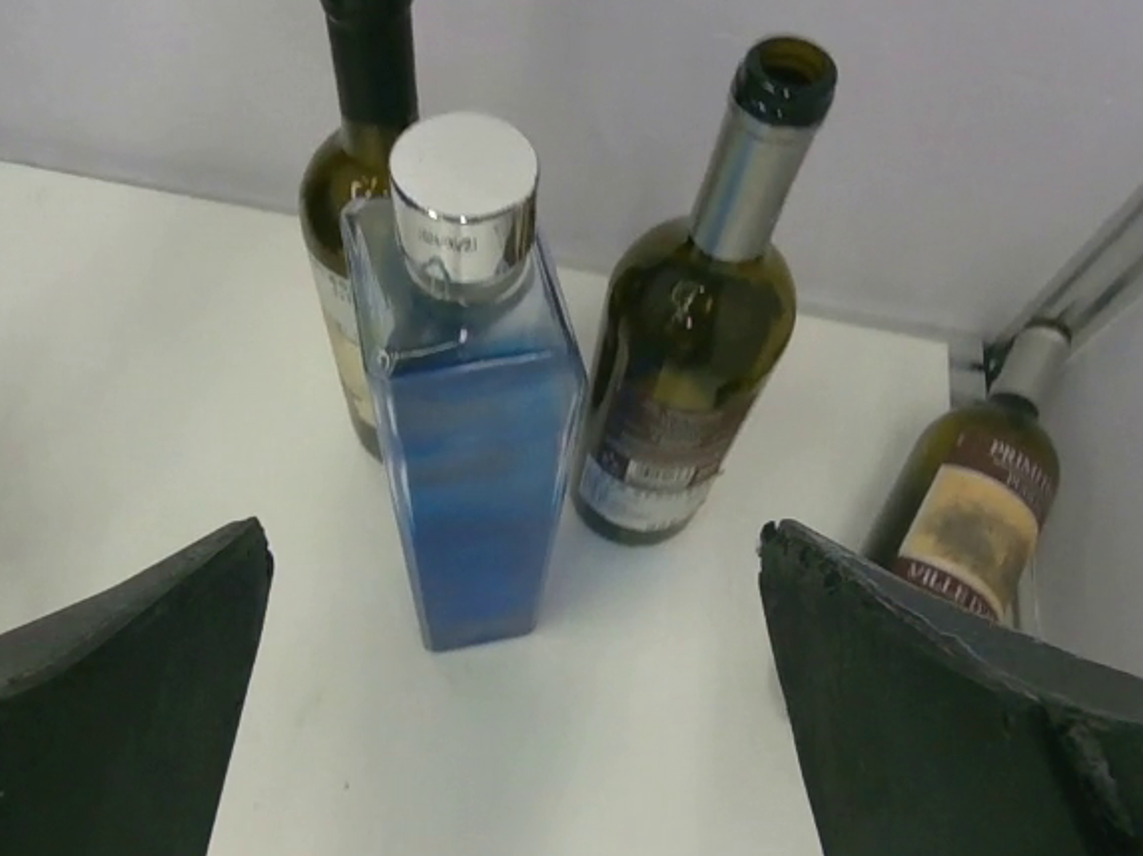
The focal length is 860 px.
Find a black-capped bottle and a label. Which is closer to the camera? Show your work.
Black-capped bottle: at (697, 326), depth ≈ 31.4 cm
Label: at (968, 545), depth ≈ 41.3 cm
Depths: 31.4 < 41.3
Closer: black-capped bottle
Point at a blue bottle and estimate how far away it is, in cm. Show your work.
Location: (469, 346)
Edges: (375, 397), (578, 355)
Size in pixels = √((578 − 375)² + (397 − 355)²) = 207 px
Actual size ≈ 5.4 cm
Distance = focal length × actual size / size in pixels = 860 × 5.4 / 207 = 22.4 cm
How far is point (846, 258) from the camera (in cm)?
54.5
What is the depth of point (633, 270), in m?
0.329
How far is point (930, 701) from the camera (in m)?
0.088
